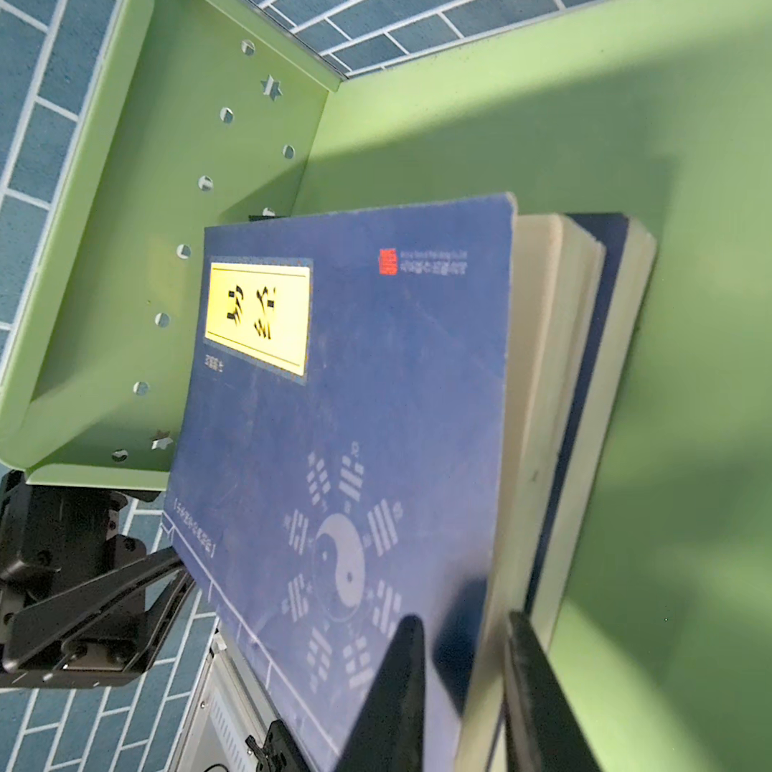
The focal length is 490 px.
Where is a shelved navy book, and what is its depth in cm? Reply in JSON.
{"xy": [336, 471], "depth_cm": 13.0}
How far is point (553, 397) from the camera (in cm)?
9.2
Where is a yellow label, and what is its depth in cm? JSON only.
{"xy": [259, 295], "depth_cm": 17.2}
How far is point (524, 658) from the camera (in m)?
0.08
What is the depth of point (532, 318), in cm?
8.8
